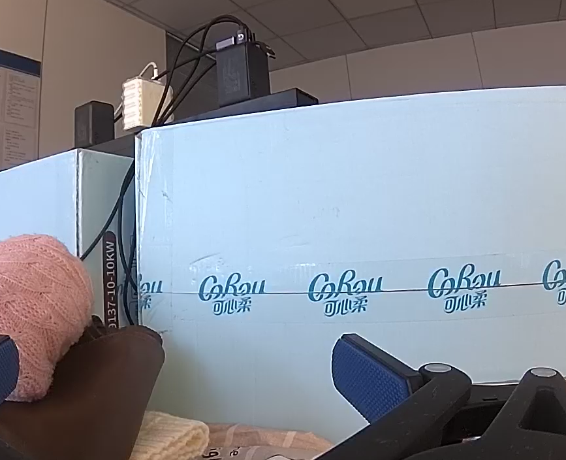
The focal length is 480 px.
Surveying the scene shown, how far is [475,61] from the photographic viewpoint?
364.6 centimetres

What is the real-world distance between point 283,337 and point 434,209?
0.141m

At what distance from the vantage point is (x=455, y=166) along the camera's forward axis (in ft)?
1.078

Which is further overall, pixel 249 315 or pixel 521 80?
pixel 521 80

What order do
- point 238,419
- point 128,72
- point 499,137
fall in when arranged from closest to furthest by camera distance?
point 499,137 < point 238,419 < point 128,72

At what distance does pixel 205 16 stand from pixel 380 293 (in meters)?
3.368

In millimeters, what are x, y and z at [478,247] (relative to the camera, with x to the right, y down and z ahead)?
(138, 12, 321)

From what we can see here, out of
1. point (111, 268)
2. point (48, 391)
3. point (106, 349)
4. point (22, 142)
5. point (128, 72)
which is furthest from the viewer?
point (128, 72)

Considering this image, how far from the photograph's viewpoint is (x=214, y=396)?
36.3 centimetres

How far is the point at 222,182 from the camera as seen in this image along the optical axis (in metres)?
0.372

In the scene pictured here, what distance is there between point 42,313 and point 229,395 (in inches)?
6.36

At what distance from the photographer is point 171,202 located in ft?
1.254

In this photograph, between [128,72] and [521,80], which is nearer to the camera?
[128,72]

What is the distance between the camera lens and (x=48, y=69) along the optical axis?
2.433 meters

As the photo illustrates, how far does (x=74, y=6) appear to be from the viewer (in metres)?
2.597

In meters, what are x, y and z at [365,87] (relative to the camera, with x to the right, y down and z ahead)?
(0.736, -1.195, 4.024)

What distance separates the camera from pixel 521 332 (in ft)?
1.013

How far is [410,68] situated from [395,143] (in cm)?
389.8

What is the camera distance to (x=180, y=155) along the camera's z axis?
382mm

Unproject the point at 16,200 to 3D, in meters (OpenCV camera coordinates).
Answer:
(-0.295, -0.033, 0.488)

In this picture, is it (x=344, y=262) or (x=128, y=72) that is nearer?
(x=344, y=262)

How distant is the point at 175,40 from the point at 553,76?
10.000 ft

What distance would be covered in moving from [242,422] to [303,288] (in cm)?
11.4
